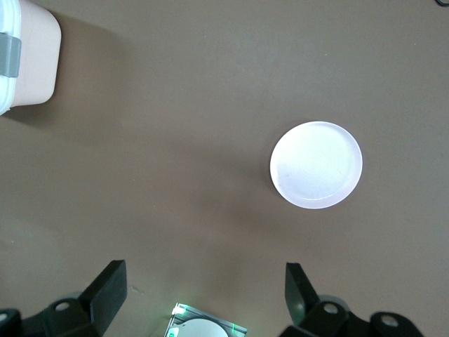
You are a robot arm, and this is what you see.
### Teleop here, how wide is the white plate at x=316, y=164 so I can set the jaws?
The span of the white plate at x=316, y=164 from edge to edge is 0.187 m.

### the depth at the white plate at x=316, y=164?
The depth of the white plate at x=316, y=164 is 0.575 m.

